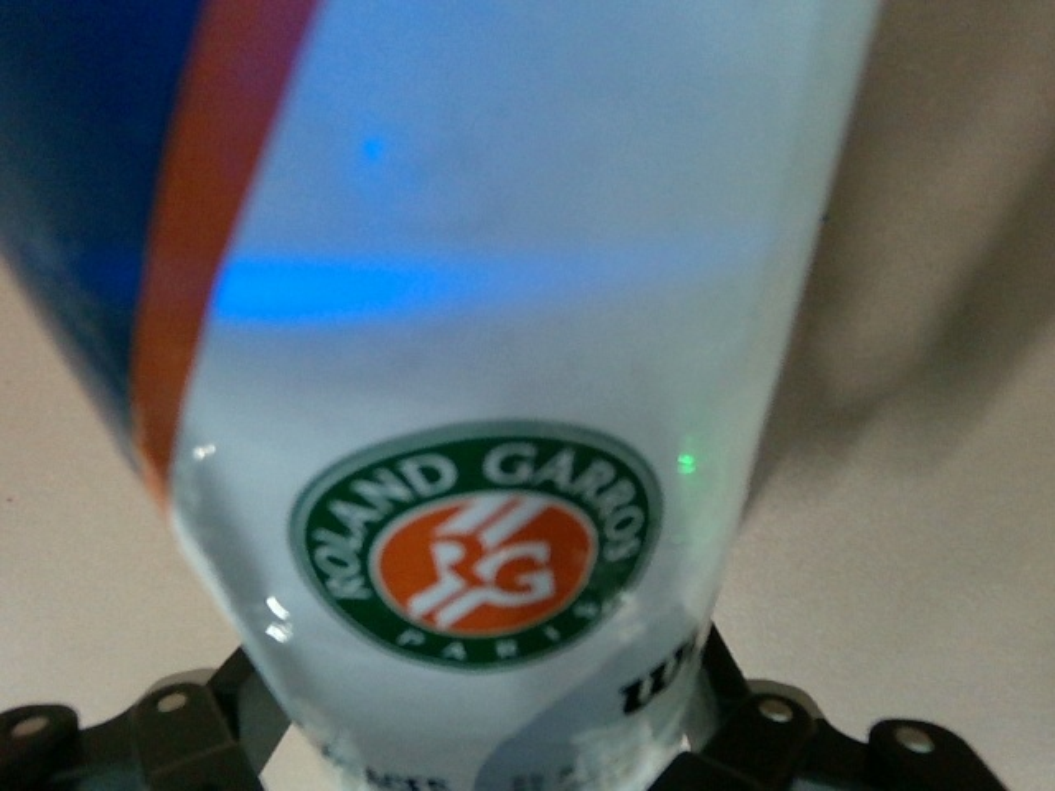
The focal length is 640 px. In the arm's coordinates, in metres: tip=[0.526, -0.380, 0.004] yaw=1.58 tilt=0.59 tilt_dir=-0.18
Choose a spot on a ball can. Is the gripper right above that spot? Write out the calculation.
Ball can: pixel (493, 363)
Going straight down, the gripper lands at: (502, 592)
Gap right in the image ≈ 0.010 m
Gap up in the image ≈ 0.104 m
Image right, in the arm's axes = (cos(yaw), sin(yaw)) = (cos(1.58), sin(1.58)) = (-0.009, 1.000)
Image up, in the arm's axes = (-sin(yaw), cos(yaw)) = (-1.000, -0.009)
Move = gap right · image right + gap up · image up = 0.010 · (-0.009, 1.000) + 0.104 · (-1.000, -0.009) = (-0.104, 0.009) m
Target = tip + move = (0.526, -0.380) + (-0.104, 0.009) = (0.422, -0.371) m
Length of the move = √((-0.104)² + 0.009²) = 0.104 m
Lined up (within 0.02 m)? 0.104 ≥ 0.02, so no
